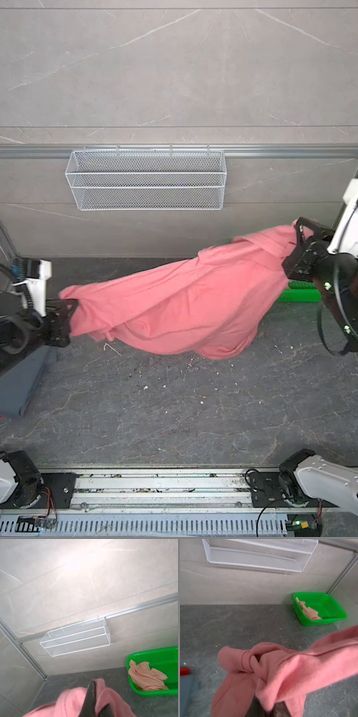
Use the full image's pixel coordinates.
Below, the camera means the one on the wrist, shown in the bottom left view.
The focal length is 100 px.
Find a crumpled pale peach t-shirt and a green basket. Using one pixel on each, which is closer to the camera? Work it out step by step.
Crumpled pale peach t-shirt: pixel (145, 678), depth ≈ 57.8 cm
Green basket: pixel (176, 693), depth ≈ 48.3 cm
Comparison: 48.3 < 57.8
Answer: green basket
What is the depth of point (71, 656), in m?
0.83
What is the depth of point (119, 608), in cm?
58.5
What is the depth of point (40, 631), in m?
0.74
